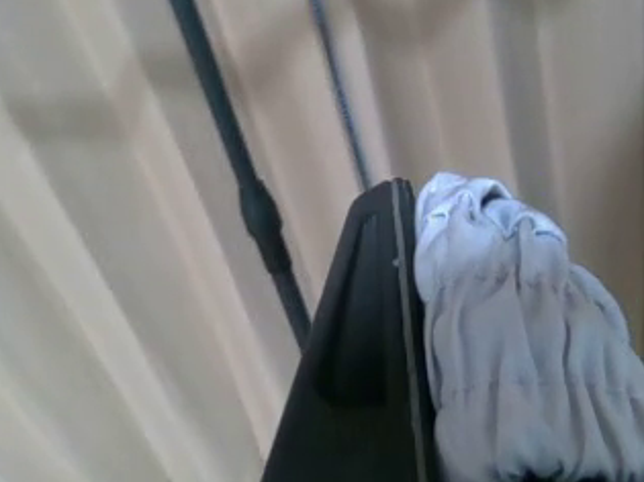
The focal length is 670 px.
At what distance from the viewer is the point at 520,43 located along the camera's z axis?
0.86 m

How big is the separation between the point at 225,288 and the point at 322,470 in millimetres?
941

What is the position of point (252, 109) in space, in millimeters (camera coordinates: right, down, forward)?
(-93, -180, 922)

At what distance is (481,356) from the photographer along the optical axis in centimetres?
8.5

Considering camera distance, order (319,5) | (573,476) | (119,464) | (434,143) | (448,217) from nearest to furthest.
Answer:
(573,476), (448,217), (319,5), (434,143), (119,464)

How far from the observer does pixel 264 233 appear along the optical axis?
63.8 centimetres

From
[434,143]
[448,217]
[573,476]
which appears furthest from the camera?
[434,143]

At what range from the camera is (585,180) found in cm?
99.1

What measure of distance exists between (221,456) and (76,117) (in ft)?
2.25

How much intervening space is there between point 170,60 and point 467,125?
1.297ft

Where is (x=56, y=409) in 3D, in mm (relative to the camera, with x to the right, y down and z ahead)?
(-444, 283, 1161)

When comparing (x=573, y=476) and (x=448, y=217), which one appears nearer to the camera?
(x=573, y=476)

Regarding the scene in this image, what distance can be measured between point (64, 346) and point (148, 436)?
267 millimetres

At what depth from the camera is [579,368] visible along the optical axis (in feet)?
0.27

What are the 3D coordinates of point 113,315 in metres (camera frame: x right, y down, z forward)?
(-0.312, 0.112, 1.036)

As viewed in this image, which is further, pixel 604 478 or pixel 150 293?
pixel 150 293

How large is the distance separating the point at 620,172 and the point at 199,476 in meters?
0.93

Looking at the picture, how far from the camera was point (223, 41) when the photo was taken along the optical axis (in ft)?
2.84

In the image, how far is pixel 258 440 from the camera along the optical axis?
129.6cm

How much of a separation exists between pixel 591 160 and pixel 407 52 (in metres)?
0.33

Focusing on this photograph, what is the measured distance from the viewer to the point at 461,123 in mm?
913

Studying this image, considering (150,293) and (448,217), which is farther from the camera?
(150,293)

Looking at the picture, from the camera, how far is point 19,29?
0.80 metres
